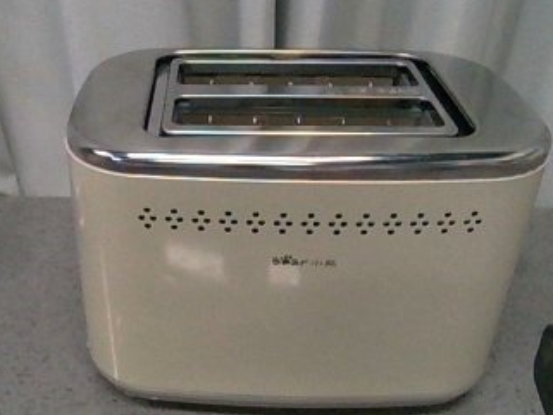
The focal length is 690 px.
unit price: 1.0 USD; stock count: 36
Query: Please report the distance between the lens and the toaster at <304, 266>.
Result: 355 millimeters
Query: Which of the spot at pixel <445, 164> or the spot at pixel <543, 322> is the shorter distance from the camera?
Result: the spot at pixel <445, 164>
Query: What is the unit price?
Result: 1.0 USD
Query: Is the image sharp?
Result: Not very; it looks a bit soft and grainy, though the main object is clear.
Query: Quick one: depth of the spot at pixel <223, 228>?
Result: 339 millimeters
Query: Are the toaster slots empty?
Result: Yes, both slots look empty.
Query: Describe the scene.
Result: A cream two-slot toaster with a shiny metal top stands on a speckled grey surface. Pale curtain-like folds hang behind it, and part of a dark object shows at the right edge.
